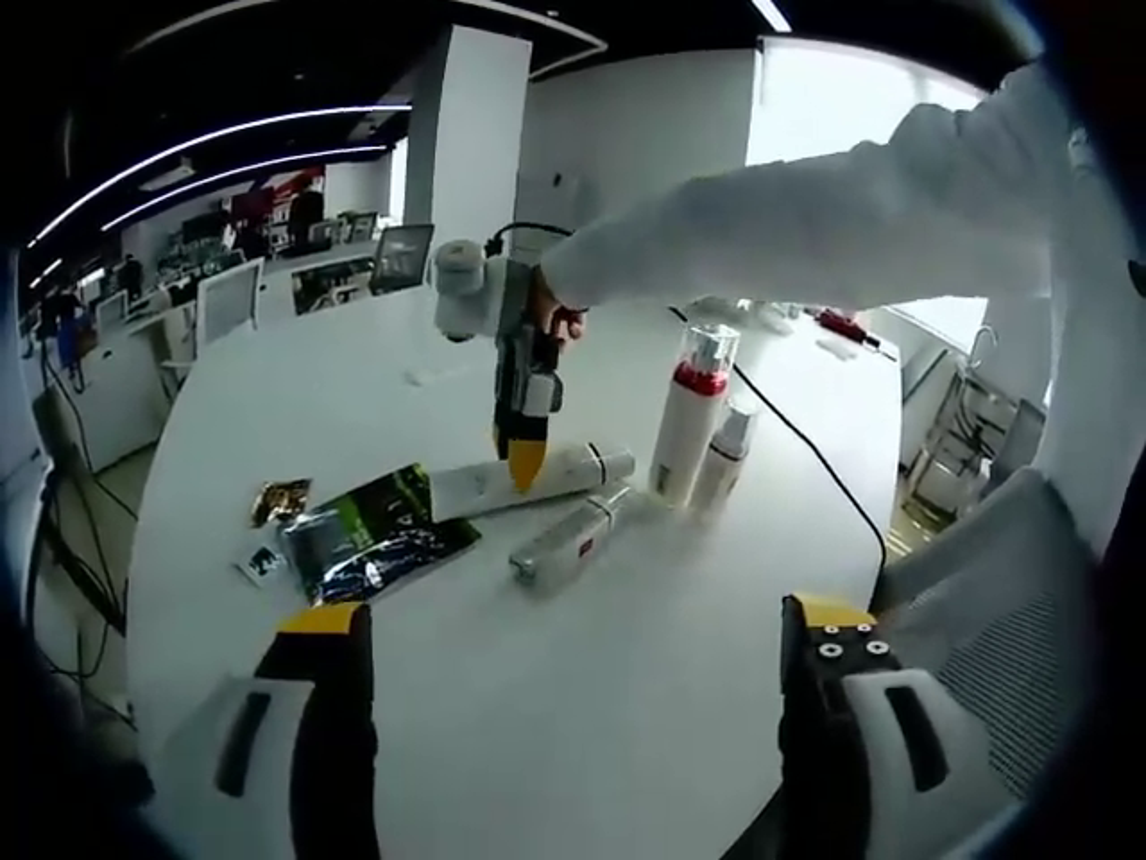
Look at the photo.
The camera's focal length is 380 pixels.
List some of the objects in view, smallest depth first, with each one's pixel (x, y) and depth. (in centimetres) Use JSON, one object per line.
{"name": "green black snack bag", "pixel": [364, 541], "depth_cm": 26.1}
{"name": "white bottle", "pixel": [552, 559], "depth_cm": 26.1}
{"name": "white bottle", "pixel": [699, 384], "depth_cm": 27.4}
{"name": "small brown packet", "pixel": [278, 500], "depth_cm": 27.7}
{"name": "white bottle", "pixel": [720, 470], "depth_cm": 28.4}
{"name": "white bottle", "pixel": [478, 490], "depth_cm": 31.7}
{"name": "gray office chair", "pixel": [401, 251], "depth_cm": 188.1}
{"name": "gray office chair", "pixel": [319, 233], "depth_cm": 266.8}
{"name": "gray office chair", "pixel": [362, 226], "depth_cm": 285.0}

